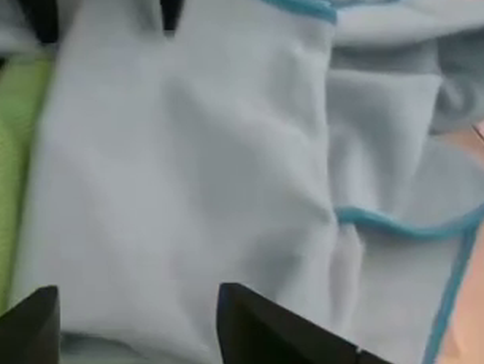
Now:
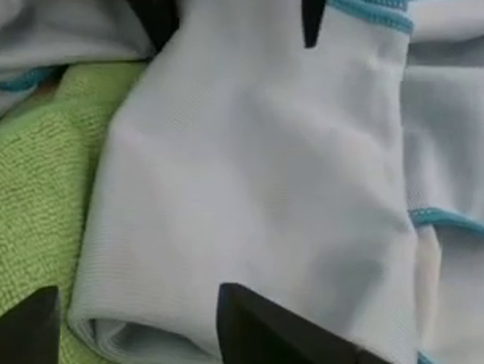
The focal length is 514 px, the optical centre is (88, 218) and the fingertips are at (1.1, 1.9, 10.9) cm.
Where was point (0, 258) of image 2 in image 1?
out of view
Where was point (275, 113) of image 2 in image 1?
[205, 108]
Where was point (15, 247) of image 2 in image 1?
out of view
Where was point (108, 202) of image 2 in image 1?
[42, 202]
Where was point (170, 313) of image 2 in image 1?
[106, 312]
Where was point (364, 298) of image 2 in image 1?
[286, 292]
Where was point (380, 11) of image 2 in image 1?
[304, 1]
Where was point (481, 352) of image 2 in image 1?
[395, 340]
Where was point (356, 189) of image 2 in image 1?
[281, 182]
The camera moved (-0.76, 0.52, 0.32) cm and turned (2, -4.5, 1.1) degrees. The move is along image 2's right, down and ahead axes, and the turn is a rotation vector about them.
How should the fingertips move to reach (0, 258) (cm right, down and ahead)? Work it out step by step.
In image 1: out of view, so can't triangulate
Depth ≈ 14.9 cm
Right of the camera = (x - centre x) × depth / focal length = (0 - 88) × 14.9 / 514 = -2.6 cm
Down from the camera = (y - centre y) × depth / focal length = (258 - 218) × 14.9 / 514 = 1.2 cm
From the fingertips = (right, down, depth) - fingertips = (-2.6, 1.2, 14.9) - (1.1, 1.9, 10.9) = (-3.7, -0.7, 4.0) cm
Would closing now pinch that exact spot? no
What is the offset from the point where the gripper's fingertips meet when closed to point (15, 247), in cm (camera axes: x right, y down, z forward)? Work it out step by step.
In image 1: out of view, so can't triangulate
Depth ≈ 15.2 cm
Right of the camera = (x - centre x) × depth / focal length = (15 - 88) × 15.2 / 514 = -2.2 cm
Down from the camera = (y - centre y) × depth / focal length = (247 - 218) × 15.2 / 514 = 0.9 cm
From the fingertips = (right, down, depth) - fingertips = (-2.2, 0.9, 15.2) - (1.1, 1.9, 10.9) = (-3.3, -1.0, 4.3) cm
Would closing now pinch that exact spot? no
